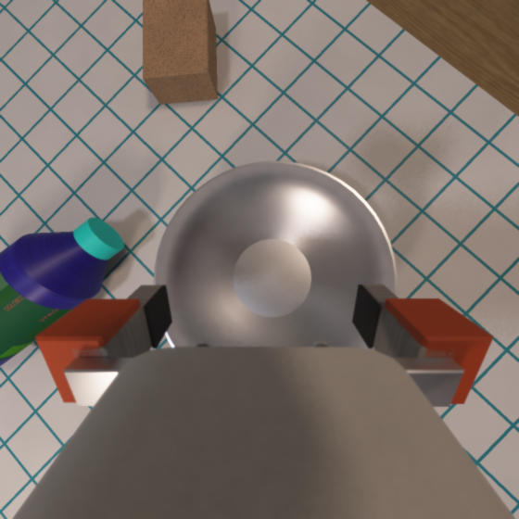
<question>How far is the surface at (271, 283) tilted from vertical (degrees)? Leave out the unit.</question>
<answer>90</answer>
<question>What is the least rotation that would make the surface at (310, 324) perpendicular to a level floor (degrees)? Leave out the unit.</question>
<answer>59</answer>
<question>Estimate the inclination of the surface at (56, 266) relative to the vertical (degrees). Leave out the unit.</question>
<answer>49</answer>
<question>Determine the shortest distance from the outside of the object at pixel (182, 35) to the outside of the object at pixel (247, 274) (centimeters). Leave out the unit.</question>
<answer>8.9</answer>
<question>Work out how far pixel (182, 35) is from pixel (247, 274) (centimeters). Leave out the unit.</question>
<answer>19.8</answer>
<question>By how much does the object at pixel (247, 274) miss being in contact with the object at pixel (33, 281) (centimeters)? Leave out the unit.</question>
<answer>3.9</answer>
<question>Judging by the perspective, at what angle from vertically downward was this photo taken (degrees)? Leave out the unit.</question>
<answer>6</answer>
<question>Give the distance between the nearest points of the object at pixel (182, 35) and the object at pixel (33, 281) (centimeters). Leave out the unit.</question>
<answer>11.7</answer>
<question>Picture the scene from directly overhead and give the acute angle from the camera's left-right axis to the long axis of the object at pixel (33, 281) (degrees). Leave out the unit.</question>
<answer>36</answer>
